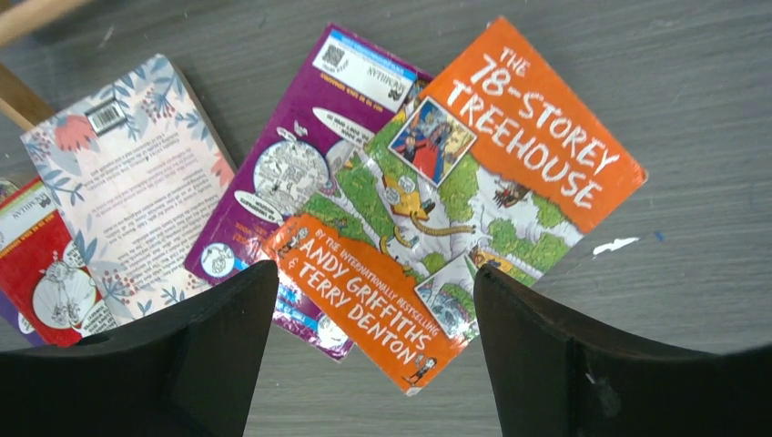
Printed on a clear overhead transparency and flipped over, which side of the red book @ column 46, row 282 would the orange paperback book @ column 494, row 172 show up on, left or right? left
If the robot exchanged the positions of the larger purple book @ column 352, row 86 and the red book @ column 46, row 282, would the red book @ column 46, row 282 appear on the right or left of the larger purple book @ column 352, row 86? right
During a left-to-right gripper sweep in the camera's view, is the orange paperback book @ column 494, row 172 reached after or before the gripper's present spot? after
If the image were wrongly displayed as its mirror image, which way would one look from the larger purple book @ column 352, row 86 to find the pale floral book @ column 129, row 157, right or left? right
